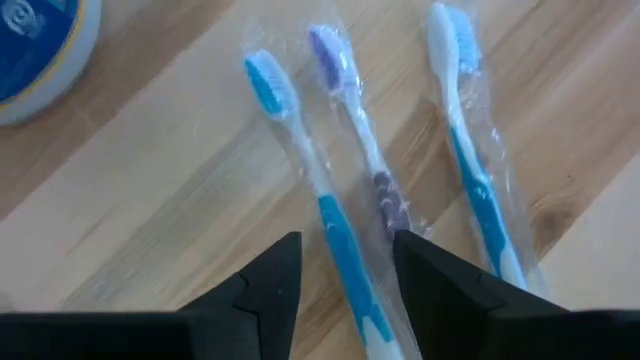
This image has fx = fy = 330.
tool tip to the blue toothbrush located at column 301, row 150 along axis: 1.5 in
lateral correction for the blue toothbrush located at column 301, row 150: Left: 0.7 in
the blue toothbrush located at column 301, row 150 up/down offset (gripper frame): Up: 0.8 in
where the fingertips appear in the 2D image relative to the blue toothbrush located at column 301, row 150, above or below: Below
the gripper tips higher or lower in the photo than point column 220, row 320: Higher
